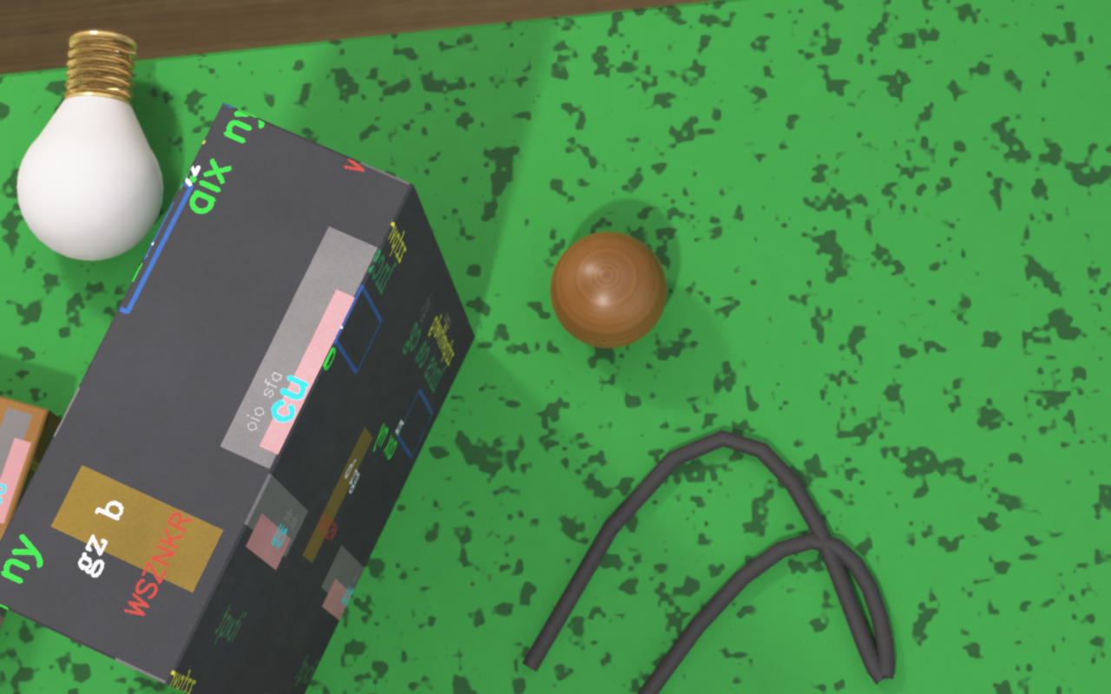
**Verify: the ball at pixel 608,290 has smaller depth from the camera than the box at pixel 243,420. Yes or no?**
no

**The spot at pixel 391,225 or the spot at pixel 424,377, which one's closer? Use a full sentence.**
The spot at pixel 424,377 and the spot at pixel 391,225 differ in depth, and the closer of them is the spot at pixel 391,225.

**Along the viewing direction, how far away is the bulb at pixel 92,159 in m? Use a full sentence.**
The estimated depth of the bulb at pixel 92,159 from the camera is 0.881 m.

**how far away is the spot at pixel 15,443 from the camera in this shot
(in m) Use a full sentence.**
From the lens, the spot at pixel 15,443 is about 0.881 m away.

